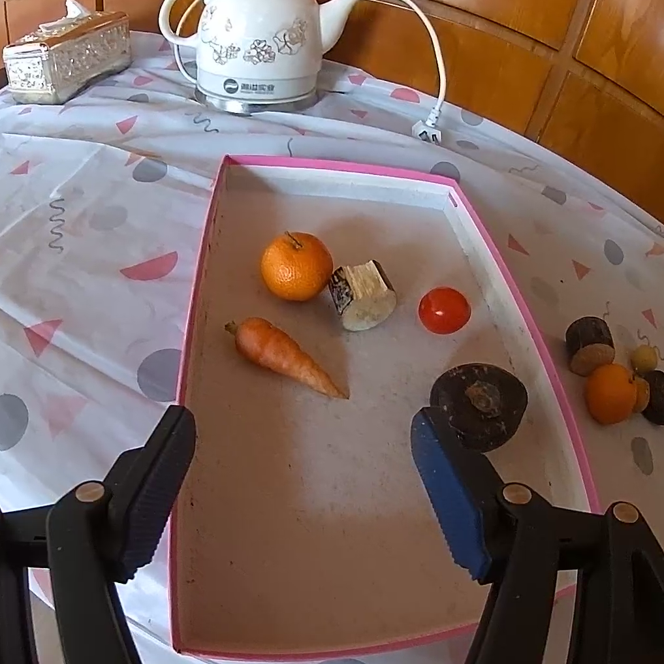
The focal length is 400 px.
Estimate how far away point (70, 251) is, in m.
0.242
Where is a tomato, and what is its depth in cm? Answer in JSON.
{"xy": [444, 311], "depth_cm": 21.5}
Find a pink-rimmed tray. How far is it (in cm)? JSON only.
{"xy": [310, 547], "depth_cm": 14.6}
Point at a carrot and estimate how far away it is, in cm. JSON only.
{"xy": [263, 344], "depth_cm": 18.9}
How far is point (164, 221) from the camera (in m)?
0.273
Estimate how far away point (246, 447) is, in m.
0.172
